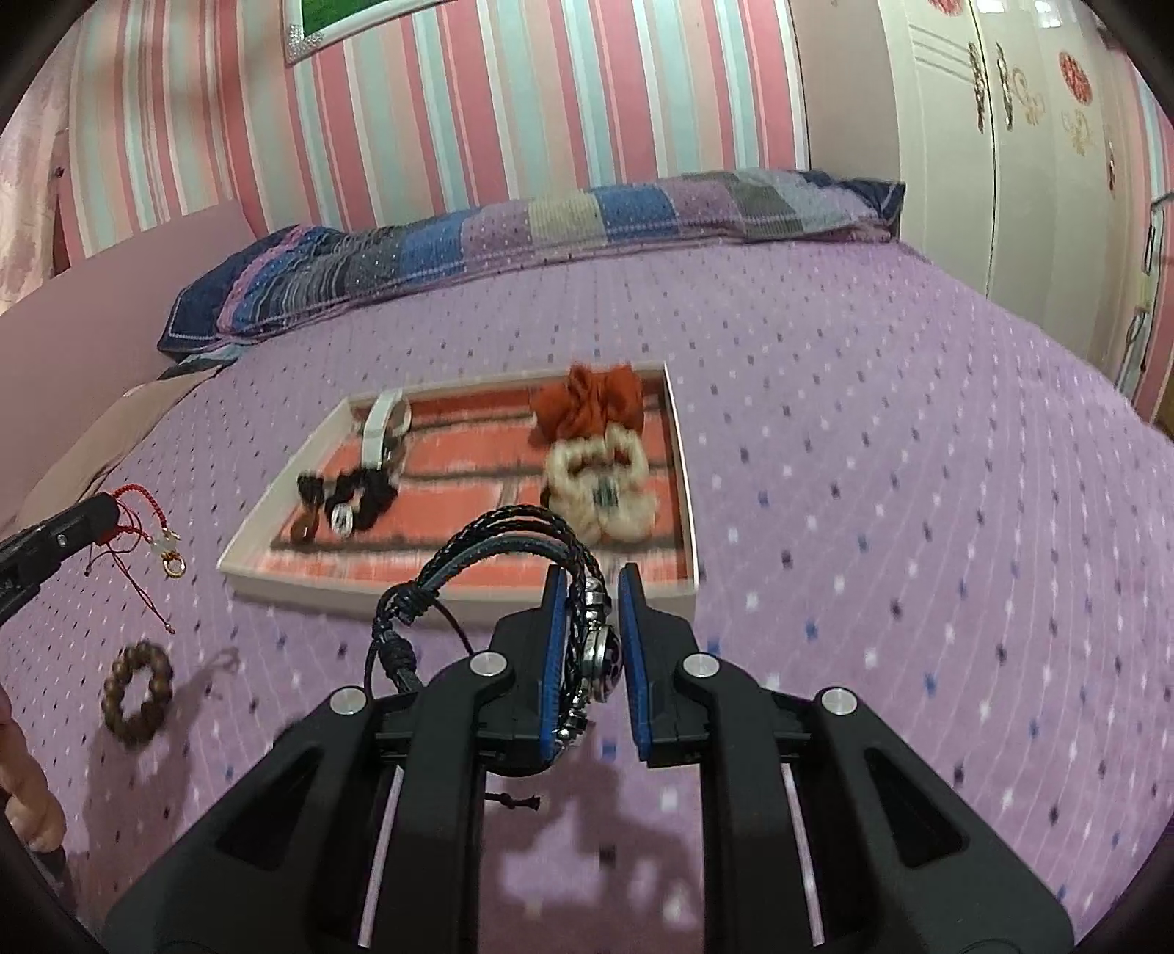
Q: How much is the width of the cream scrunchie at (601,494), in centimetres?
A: Somewhere near 6.4 centimetres.
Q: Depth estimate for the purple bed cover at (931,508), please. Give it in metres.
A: Depth: 0.245 metres.
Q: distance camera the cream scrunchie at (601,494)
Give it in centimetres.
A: Roughly 28.4 centimetres.
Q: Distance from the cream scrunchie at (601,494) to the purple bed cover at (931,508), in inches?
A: Just about 9.1 inches.
